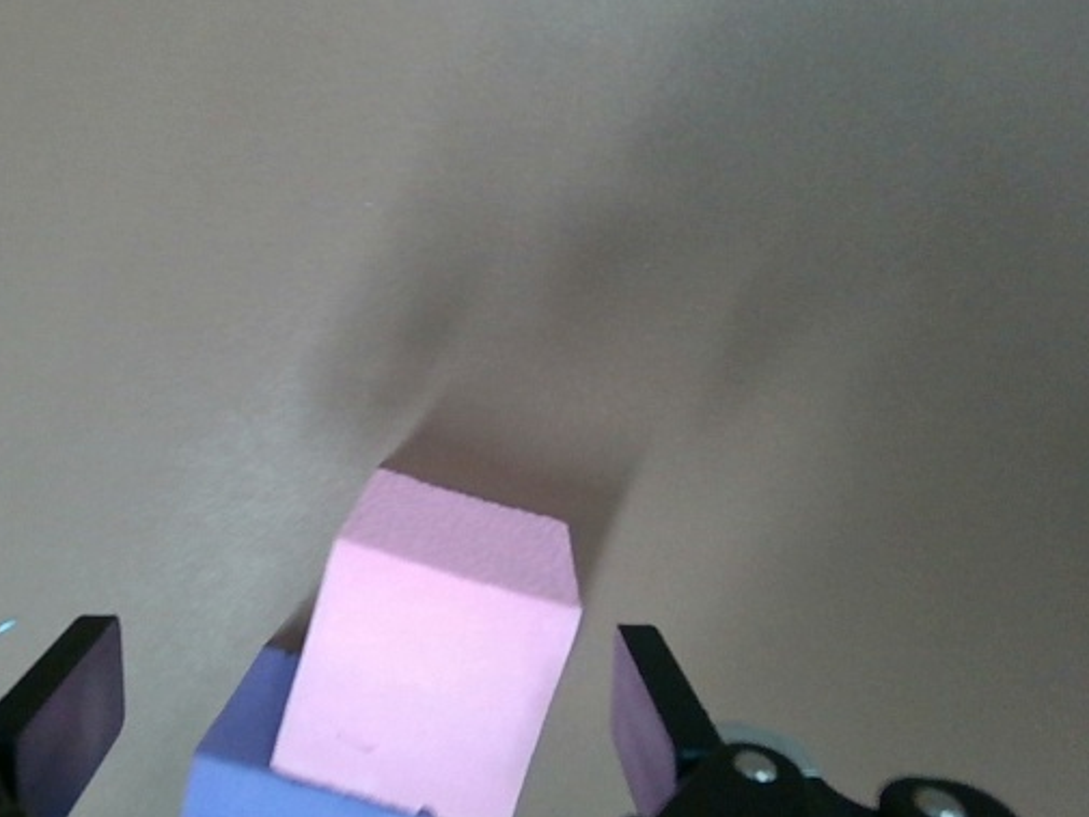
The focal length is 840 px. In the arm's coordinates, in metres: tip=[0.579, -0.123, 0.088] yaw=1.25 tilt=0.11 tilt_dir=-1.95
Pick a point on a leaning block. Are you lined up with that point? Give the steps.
Leaning block: pixel (436, 675)
Spot straight below the gripper: (392, 602)
Offset right in the picture: about 0.010 m
Offset up in the picture: about -0.019 m
Picture right, in the arm's axes = (cos(yaw), sin(yaw)) = (cos(1.25), sin(1.25)) = (0.315, 0.949)
Picture up, in the arm's axes = (-sin(yaw), cos(yaw)) = (-0.949, 0.315)
Move = offset right * picture right + offset up * picture up = 0.010 * (0.315, 0.949) + (-0.019) * (-0.949, 0.315) = (0.021, 0.004) m
New position = tip + move = (0.579, -0.123) + (0.021, 0.004) = (0.600, -0.119) m
Length of the move = sqrt(0.021^2 + 0.004^2) = 0.021 m
Lined up (within 0.02 m)? 0.021 >= 0.02, so no
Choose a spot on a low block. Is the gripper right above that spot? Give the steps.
Low block: pixel (274, 796)
Spot straight below the gripper: (392, 602)
Offset right in the picture: about -0.030 m
Offset up in the picture: about -0.051 m
Picture right, in the arm's axes = (cos(yaw), sin(yaw)) = (cos(1.25), sin(1.25)) = (0.315, 0.949)
Picture up, in the arm's axes = (-sin(yaw), cos(yaw)) = (-0.949, 0.315)
Move = offset right * picture right + offset up * picture up = -0.030 * (0.315, 0.949) + (-0.051) * (-0.949, 0.315) = (0.039, -0.045) m
New position = tip + move = (0.579, -0.123) + (0.039, -0.045) = (0.618, -0.168) m
Length of the move = sqrt(0.039^2 + (-0.045)^2) = 0.060 m
Lined up (within 0.02 m)? 0.060 >= 0.02, so no
